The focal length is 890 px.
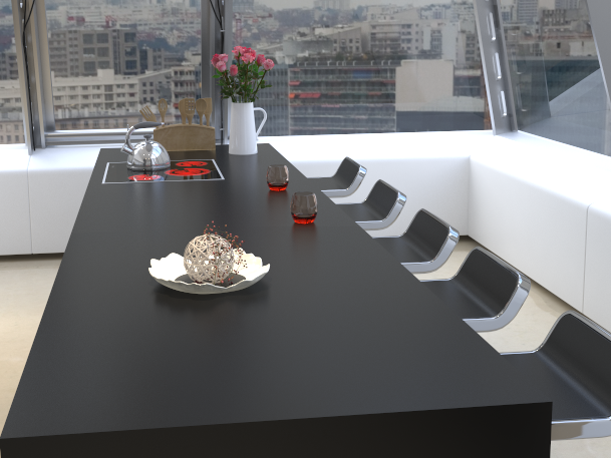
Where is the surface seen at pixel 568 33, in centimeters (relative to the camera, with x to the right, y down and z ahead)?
(158, -118, 541)

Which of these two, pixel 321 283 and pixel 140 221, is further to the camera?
pixel 140 221

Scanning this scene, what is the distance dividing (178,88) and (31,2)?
1.20 m

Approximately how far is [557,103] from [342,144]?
4.86ft

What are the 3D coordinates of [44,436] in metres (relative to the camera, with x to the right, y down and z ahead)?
(-0.46, 0.36, 1.55)

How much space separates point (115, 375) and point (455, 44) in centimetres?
516

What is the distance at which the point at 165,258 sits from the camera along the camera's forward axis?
257 centimetres

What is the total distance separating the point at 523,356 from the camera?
2.26 metres

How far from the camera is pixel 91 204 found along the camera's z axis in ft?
11.6

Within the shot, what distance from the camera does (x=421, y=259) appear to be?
3160 mm

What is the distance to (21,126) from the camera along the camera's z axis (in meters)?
6.22

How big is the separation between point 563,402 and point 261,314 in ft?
2.35

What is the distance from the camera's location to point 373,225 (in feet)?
12.3

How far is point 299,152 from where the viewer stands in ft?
20.5

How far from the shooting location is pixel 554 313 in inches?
194

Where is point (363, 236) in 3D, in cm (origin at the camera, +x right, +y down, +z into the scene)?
(19, 2, 301)

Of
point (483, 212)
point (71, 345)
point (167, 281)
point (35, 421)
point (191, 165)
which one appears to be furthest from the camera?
point (483, 212)

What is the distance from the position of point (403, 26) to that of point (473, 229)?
4.99 ft

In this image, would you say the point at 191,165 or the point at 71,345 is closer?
the point at 71,345

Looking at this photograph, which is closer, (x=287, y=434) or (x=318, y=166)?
(x=287, y=434)

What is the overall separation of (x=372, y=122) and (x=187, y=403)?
5166 millimetres

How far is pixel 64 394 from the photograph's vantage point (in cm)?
173

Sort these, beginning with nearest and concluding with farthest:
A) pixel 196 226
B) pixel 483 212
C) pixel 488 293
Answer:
1. pixel 488 293
2. pixel 196 226
3. pixel 483 212
